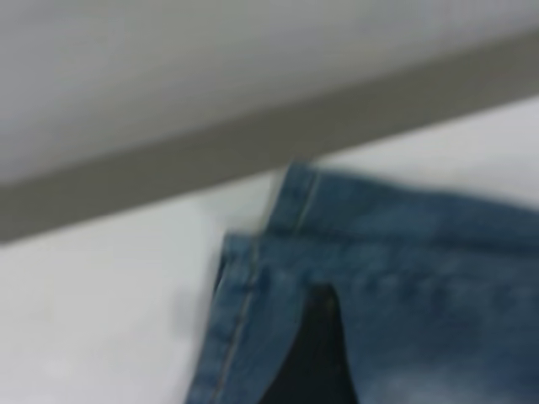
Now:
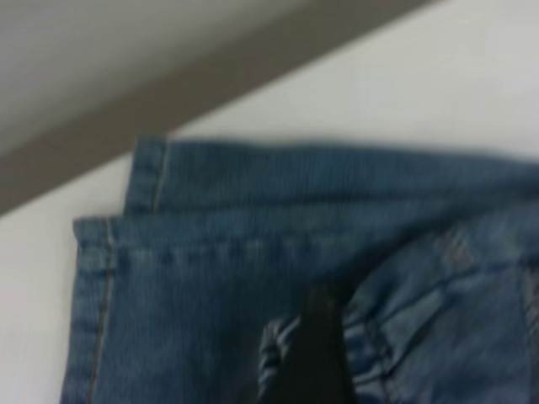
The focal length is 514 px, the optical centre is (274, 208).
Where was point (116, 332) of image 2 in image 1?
[248, 346]
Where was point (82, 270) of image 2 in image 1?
[226, 282]
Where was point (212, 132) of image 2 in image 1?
[361, 168]
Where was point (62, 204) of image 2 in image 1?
[213, 216]
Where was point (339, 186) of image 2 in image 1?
[481, 237]
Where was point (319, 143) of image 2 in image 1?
[464, 192]
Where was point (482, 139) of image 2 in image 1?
out of view
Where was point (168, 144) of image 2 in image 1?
[318, 174]
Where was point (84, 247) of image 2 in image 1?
[232, 261]
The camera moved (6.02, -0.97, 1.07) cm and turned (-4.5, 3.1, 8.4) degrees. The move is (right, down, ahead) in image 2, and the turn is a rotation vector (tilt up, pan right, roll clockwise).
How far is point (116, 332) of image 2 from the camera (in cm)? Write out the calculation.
In image 1: (248, 346)
Lens distortion: small
With the camera's turn undone = (248, 346) rotated by (4.5, -3.1, -8.4) degrees = (238, 308)
Parallax in x = 238 - 116 = 122 px
Pixels from centre = 238 - 274 = -36 px
Depth = (focal length * move right - pixels from centre * move ahead) / parallax = (514 * 6.02 - (-36) * 1.07) / 122 = (3094.28 - (-38.52)) / 122 = 3132.8 / 122 = 25.7 cm
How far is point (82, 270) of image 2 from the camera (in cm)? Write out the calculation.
In image 1: (226, 282)
Lens distortion: small
With the camera's turn undone = (226, 282) rotated by (4.5, -3.1, -8.4) degrees = (207, 250)
Parallax in x = 207 - 82 = 125 px
Pixels from centre = 207 - 274 = -67 px
Depth = (focal length * move right - pixels from centre * move ahead) / parallax = (514 * 6.02 - (-67) * 1.07) / 125 = (3094.28 - (-71.69)) / 125 = 3165.97 / 125 = 25.3 cm
